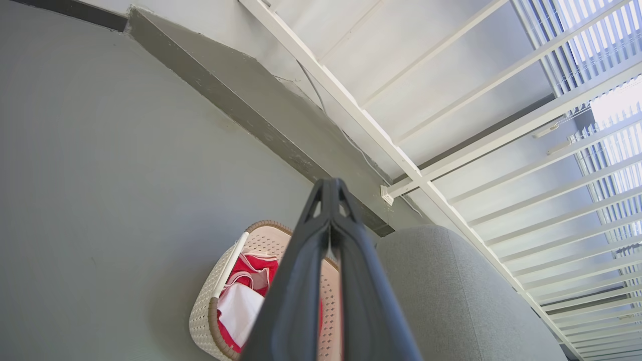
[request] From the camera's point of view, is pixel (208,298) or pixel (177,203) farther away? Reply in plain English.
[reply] I'd go with pixel (177,203).
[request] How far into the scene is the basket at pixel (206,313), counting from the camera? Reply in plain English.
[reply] Approximately 13 inches.
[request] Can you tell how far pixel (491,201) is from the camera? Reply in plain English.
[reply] 41 inches.
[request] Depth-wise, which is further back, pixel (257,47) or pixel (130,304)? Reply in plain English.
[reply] Pixel (257,47) sits farther back.
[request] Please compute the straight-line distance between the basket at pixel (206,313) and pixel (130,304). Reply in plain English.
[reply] It comes to 6 inches.
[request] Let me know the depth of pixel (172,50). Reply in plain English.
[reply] About 24 inches from the camera.
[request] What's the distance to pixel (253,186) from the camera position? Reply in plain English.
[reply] Close to 26 inches.
